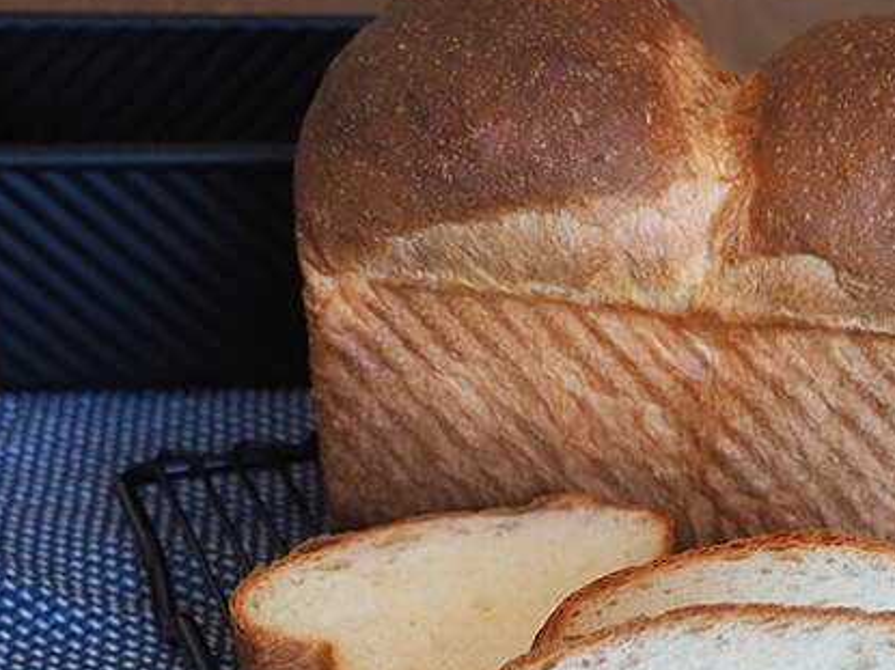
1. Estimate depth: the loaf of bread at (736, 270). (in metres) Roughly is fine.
It's about 0.70 m away.
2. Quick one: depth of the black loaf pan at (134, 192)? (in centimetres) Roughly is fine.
I'd say 80 cm.
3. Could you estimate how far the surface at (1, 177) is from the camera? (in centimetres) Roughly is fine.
Somewhere near 79 cm.
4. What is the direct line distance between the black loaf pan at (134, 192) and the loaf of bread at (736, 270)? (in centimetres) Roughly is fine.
Close to 19 cm.
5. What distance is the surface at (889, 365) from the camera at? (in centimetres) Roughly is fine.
It's roughly 71 cm from the lens.
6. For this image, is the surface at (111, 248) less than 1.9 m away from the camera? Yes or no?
Yes
